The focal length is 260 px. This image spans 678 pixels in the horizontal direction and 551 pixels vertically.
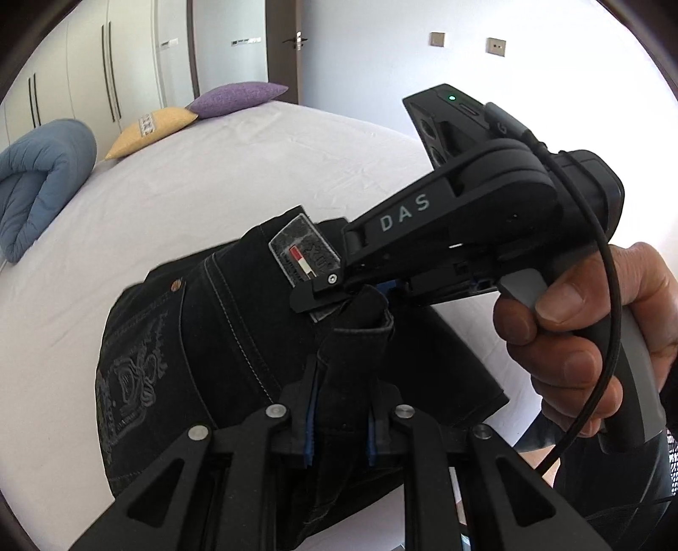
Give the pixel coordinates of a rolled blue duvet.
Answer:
(38, 182)

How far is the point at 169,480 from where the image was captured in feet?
0.146

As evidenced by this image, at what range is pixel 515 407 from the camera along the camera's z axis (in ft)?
0.538

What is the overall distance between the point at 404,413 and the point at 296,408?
0.113 ft

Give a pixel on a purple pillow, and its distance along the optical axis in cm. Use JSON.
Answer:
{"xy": [237, 96], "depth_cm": 86.1}

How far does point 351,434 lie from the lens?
0.253 feet

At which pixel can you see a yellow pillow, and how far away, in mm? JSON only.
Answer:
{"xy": [152, 127], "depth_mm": 762}

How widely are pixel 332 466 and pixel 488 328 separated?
19.9 centimetres

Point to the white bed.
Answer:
[237,170]

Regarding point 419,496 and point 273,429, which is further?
point 273,429

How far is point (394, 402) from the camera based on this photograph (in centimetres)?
8.1

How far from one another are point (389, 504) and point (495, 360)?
0.488ft

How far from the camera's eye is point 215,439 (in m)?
0.063

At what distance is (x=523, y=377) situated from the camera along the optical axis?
0.590ft

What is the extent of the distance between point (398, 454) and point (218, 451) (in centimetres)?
5.2

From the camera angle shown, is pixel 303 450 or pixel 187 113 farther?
pixel 187 113

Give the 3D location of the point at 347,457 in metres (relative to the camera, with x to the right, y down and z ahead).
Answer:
(0.004, 0.061, 0.080)

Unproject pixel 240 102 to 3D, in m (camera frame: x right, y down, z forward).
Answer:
(-0.436, -0.865, 0.883)

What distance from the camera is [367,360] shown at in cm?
8.5

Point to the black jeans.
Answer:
[203, 360]

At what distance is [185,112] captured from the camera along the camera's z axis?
831mm

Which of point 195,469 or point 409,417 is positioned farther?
point 409,417
